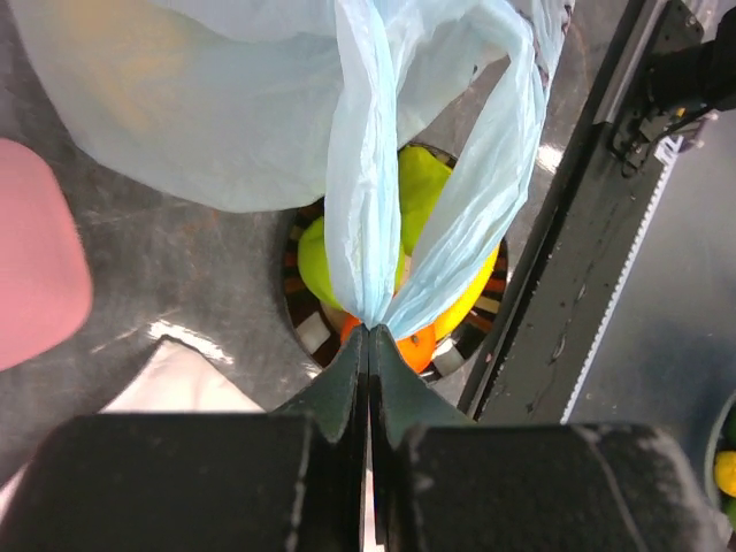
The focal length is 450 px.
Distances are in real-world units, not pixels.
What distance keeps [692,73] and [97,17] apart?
54.8 cm

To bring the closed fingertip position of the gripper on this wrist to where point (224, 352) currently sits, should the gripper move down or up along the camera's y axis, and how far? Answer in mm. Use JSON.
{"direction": "down", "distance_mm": 43}

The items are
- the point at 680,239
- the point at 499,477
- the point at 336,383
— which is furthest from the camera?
the point at 680,239

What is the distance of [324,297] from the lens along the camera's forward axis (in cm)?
33.8

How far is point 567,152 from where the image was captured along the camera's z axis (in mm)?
500

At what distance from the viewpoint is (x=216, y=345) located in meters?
0.36

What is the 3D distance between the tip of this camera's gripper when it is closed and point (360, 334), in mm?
15

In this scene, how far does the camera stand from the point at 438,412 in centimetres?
8.1

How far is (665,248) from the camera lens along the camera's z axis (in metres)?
0.57

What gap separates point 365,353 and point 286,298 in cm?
25.2

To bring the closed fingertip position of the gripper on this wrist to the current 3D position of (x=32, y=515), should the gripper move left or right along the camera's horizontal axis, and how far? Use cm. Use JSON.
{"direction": "left", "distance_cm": 2.1}

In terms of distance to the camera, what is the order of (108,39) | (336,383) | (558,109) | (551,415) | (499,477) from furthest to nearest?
1. (551,415)
2. (558,109)
3. (108,39)
4. (336,383)
5. (499,477)

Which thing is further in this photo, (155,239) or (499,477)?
(155,239)

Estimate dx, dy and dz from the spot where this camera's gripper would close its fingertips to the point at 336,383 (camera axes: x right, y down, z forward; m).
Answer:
(-0.006, 0.004, -0.055)

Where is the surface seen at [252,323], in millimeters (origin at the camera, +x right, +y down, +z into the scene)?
(-102, 38, 375)

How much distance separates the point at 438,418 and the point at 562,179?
0.49m

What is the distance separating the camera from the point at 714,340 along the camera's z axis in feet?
2.10

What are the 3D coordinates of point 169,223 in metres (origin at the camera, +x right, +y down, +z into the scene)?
(-0.156, -0.041, 0.341)

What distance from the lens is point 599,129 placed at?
0.51 metres

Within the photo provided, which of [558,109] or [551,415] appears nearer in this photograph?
[558,109]

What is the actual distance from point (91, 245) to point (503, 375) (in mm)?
406

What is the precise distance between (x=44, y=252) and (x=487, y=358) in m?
0.41

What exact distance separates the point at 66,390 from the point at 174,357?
0.08 m

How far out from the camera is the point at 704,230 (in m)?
0.60

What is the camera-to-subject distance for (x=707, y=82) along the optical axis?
453 millimetres

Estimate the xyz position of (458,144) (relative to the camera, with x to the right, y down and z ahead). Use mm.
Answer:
(81, -129, 435)
